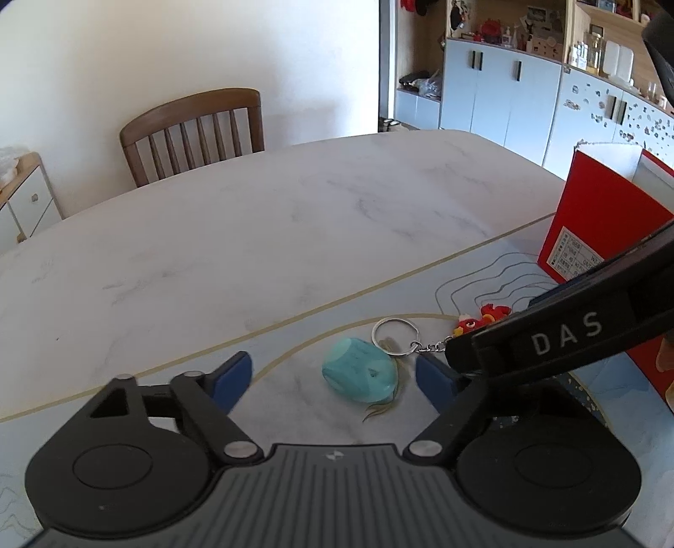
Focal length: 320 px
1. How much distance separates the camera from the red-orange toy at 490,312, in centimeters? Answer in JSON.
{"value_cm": 18.5}
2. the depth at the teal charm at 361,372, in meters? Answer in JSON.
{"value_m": 0.148}
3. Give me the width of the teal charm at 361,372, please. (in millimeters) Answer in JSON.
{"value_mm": 38}
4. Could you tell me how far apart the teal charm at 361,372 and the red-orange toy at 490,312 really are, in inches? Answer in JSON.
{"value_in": 3.8}
